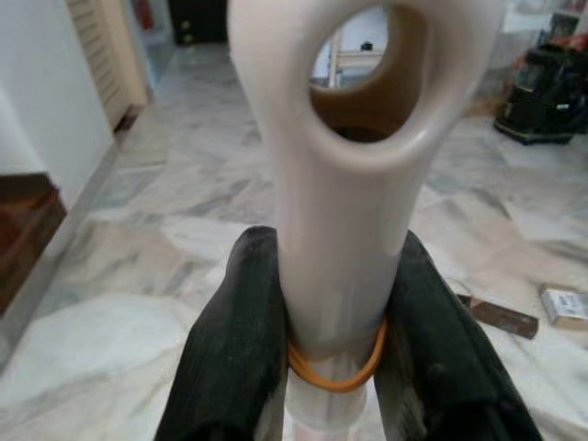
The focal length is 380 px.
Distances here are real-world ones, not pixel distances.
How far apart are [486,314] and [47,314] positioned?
120.1cm

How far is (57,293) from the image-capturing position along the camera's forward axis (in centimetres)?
110.9

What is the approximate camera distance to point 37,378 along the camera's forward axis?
35.43 inches

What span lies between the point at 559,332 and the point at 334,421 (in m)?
1.128

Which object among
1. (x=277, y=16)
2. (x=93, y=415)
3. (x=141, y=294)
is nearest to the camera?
(x=277, y=16)

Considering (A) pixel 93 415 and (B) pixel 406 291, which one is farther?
(A) pixel 93 415

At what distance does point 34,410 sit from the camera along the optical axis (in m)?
0.847

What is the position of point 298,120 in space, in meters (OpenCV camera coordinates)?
(0.000, -0.017, 0.064)

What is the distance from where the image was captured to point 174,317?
1.031m

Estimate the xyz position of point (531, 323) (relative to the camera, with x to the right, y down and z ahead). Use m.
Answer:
(0.593, 0.267, 0.945)

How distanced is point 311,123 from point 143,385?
0.984 meters

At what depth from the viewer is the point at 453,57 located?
61mm

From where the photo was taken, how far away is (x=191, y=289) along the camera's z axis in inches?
43.71

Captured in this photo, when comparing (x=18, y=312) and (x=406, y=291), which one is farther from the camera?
(x=18, y=312)

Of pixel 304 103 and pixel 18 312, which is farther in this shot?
pixel 18 312

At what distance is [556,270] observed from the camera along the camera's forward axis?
114.7 cm

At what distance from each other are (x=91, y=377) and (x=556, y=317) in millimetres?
1191

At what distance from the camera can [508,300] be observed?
1.054m

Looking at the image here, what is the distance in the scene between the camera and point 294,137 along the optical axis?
6.6 centimetres

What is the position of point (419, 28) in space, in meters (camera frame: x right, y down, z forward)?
(0.021, -0.033, 0.064)

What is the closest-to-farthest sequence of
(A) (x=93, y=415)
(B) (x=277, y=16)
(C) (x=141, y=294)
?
(B) (x=277, y=16) < (A) (x=93, y=415) < (C) (x=141, y=294)

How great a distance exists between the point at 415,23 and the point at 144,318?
3.628 feet

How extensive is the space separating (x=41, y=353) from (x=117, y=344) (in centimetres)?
18.7
